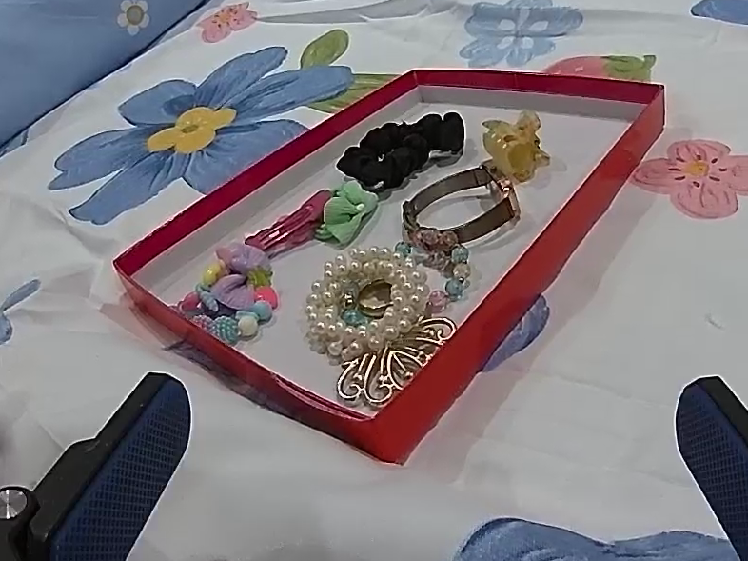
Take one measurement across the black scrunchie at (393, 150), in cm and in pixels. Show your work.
Physical span ≈ 8.3 cm
Edges: (350, 177), (460, 116)
Span in the image = √((460 − 350)² + (177 − 116)²) = 126 px
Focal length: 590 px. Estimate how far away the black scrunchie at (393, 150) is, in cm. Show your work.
Distance from the camera = focal length × physical span / span in the image = 590 × 8.3 / 126 = 38.9 cm
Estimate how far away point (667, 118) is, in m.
0.360
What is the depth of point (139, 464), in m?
0.084
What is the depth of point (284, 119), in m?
0.454
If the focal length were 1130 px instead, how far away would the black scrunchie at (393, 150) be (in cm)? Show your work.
Distance from the camera = focal length × physical span / span in the image = 1130 × 8.3 / 126 = 74.4 cm
